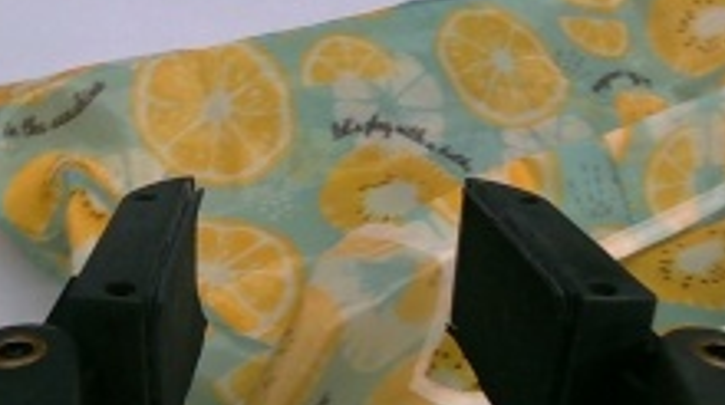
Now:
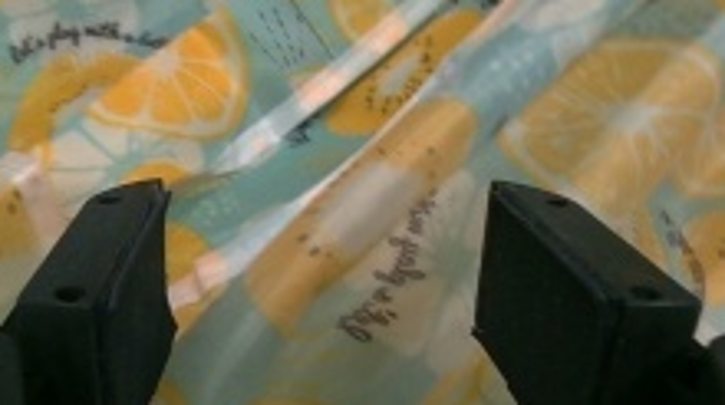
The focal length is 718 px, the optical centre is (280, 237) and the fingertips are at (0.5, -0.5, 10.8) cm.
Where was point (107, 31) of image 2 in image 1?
[414, 134]
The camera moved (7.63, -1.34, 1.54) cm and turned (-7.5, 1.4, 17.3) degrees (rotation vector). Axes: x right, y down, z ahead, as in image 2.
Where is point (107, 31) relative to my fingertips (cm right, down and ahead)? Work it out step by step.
Same point in image 1: (414, 134)
Lens distortion: small
With the camera's turn undone = (414, 134) rotated by (7.5, -1.4, -17.3) degrees = (348, 4)
Parallax in x = 348 - 107 = 241 px
Pixels from centre = 348 - 280 = 68 px
Depth = (focal length * move right - pixels from centre * move ahead) / parallax = (718 * 7.63 - 68 * 1.54) / 241 = (5478.34 - 104.72) / 241 = 5373.62 / 241 = 22.3 cm
Right of the camera = (x - centre x) * depth / focal length = (107 - 280) * 22.3 / 718 = -5.4 cm
Down from the camera = (y - centre y) * depth / focal length = (31 - 237) * 22.3 / 718 = -6.4 cm
Offset = (right, down, depth) - fingertips = (-5.4, -6.4, 22.3) - (0.5, -0.5, 10.8) = (-5.9, -5.9, 11.5) cm
Would closing now pinch that exact spot? no
